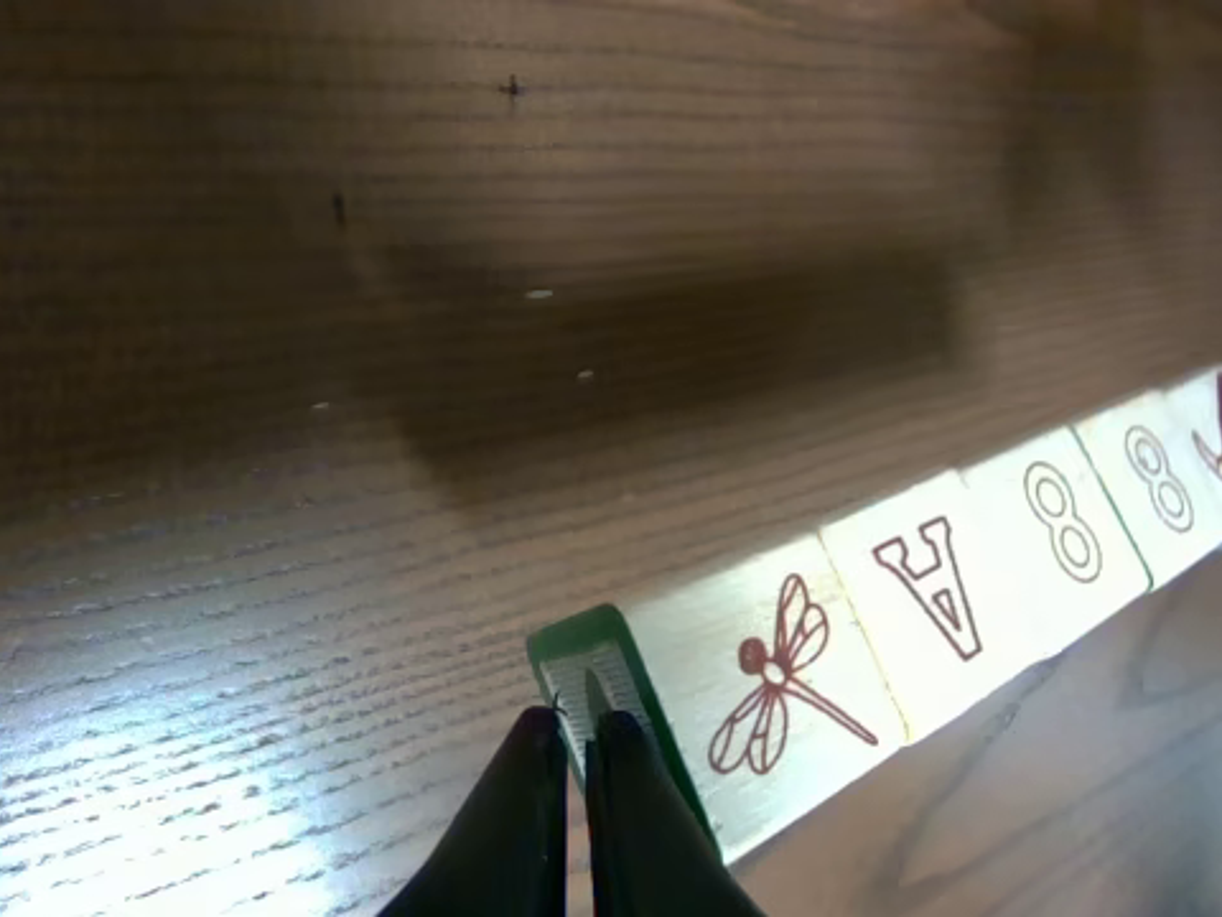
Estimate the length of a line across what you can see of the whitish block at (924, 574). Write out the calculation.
Physical size ≈ 2.9 cm
Endpoints: (892, 497), (978, 699)
Size in the image = √((978 - 892)² + (699 - 497)²) = 220 px
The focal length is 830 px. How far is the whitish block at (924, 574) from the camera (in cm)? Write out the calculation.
Distance = focal length · physical size / size in the image = 830 · 2.9 / 220 = 10.9 cm
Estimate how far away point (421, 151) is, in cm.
13.7
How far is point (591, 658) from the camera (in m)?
0.098
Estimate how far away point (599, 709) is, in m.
0.098
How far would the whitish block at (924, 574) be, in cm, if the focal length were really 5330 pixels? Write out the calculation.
Distance = focal length · physical size / size in the image = 5330 · 2.9 / 220 = 70.3 cm
